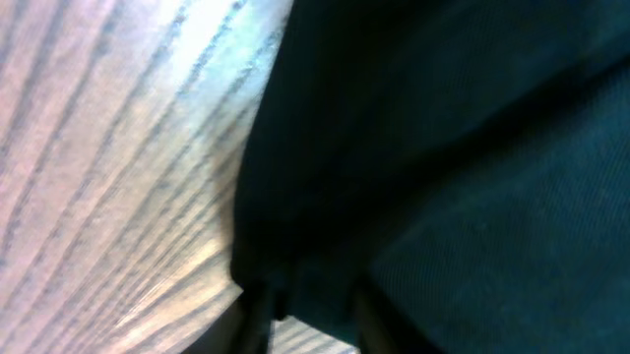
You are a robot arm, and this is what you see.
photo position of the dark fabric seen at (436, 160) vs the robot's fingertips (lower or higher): Higher.
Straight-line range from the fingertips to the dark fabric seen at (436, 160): 0.052 metres.
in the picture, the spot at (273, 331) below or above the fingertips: Below.
